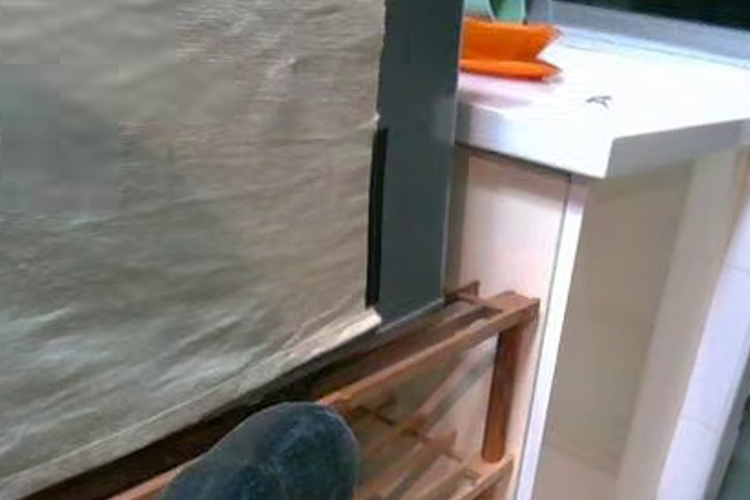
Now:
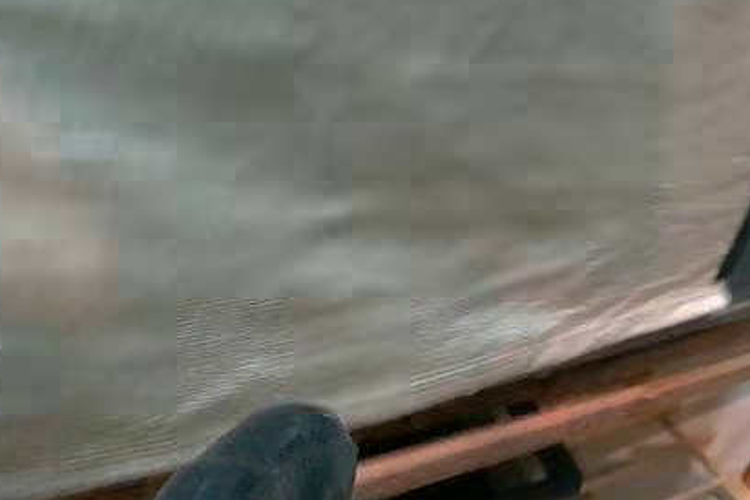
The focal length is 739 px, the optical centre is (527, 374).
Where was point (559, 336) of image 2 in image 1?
[253, 367]
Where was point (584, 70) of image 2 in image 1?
[198, 196]
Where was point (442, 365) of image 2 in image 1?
[166, 405]
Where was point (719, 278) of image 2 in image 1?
[369, 304]
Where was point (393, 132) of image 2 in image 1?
[76, 261]
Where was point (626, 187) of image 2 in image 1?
[261, 258]
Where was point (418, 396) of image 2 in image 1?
[155, 430]
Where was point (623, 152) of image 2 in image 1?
[248, 238]
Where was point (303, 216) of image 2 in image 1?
[30, 324]
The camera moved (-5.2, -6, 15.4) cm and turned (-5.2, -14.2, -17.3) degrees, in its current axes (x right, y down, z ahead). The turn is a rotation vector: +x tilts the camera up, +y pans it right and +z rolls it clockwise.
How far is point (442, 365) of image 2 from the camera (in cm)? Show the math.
Match in image 1: (166, 405)
Lens distortion: small
With the camera's turn undone = (166, 405) rotated by (5.2, 14.2, 17.3) degrees = (384, 264)
Disparity in y = 264 − 365 = -101 px
Pixels from centre = 264 − 374 = -110 px
Depth = (focal length × move down − pixels from centre × move ahead) / disparity = (739 × (-6) − (-110) × 15.4) / (-101) = (-4434 − (-1694)) / (-101) = -2740 / (-101) = 27.1 cm
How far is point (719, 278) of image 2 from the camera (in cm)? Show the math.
Match in image 1: (369, 304)
Lens distortion: small
With the camera's turn undone = (369, 304) rotated by (5.2, 14.2, 17.3) degrees = (589, 222)
Disparity in x = 589 − 719 = -130 px
Pixels from centre = 589 − 527 = 62 px
Depth = (focal length × move right − pixels from centre × move ahead) / disparity = (739 × (-5.2) − 62 × 15.4) / (-130) = (-3842.8 − 954.8) / (-130) = -4797.6 / (-130) = 36.9 cm
